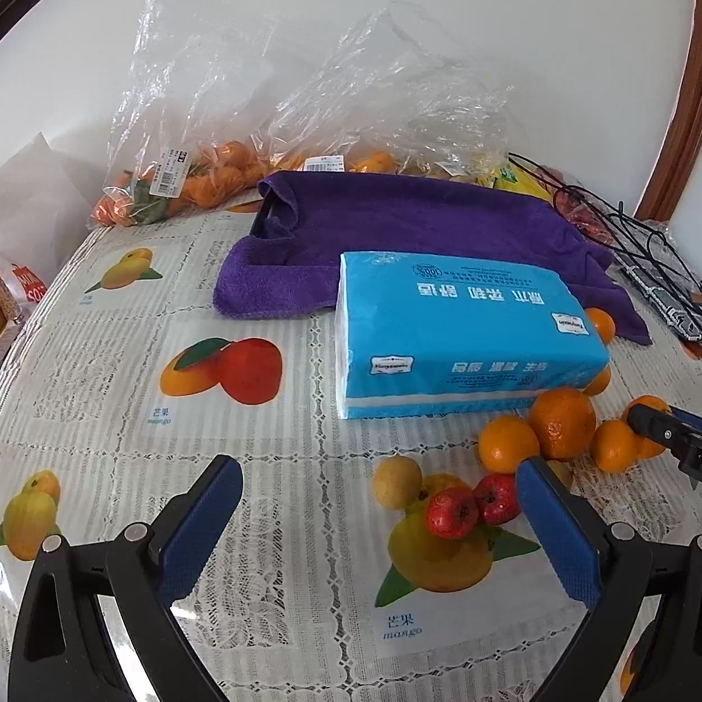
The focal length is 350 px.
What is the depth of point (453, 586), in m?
0.13
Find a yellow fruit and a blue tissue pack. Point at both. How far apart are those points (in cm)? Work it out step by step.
Yellow fruit: pixel (396, 483), depth ≈ 15.1 cm
Blue tissue pack: pixel (434, 333), depth ≈ 15.8 cm
Gap in the image plane ≈ 7.0 cm
Depth gap = 15.8 - 15.1 = 0.7 cm
Total distance = √(gap in the image plane² + depth gap²) = √(7.0² + 0.7²) = 7.0 cm
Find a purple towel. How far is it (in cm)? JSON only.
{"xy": [281, 270], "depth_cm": 21.2}
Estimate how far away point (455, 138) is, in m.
0.37
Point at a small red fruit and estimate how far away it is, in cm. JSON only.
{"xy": [452, 513], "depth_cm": 14.1}
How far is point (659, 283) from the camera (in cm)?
33.2
